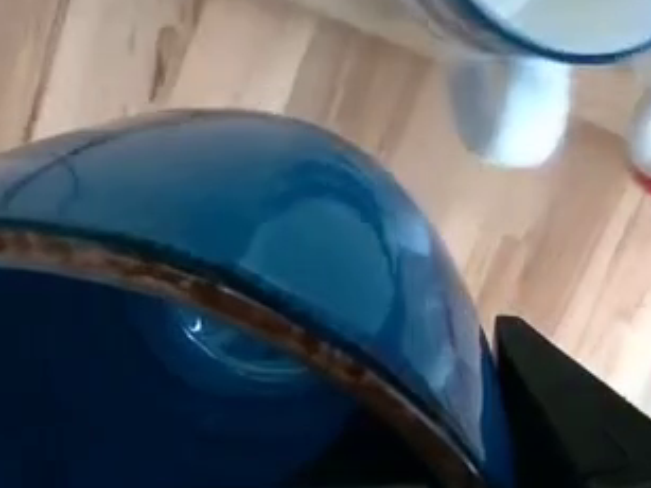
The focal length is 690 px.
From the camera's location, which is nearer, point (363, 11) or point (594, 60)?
point (594, 60)

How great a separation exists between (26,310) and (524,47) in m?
0.118

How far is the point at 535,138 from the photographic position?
7.15 inches

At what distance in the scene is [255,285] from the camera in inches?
2.50

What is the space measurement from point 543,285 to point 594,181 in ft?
0.184

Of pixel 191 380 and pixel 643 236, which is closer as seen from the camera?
pixel 191 380

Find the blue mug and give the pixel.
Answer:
[141, 317]

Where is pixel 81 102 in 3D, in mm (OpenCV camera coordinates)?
(-98, -57, 292)

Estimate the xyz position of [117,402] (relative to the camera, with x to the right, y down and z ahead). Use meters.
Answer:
(-0.041, 0.031, 0.143)

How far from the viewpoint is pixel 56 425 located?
0.454ft

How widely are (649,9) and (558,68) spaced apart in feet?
0.083

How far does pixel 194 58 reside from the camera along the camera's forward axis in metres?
0.293

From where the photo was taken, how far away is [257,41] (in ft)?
0.965

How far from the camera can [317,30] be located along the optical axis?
295mm

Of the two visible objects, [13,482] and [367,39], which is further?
[367,39]

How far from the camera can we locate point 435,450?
6.4 centimetres

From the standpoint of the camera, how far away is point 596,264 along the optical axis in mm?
331

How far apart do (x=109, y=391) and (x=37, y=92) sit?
0.186m
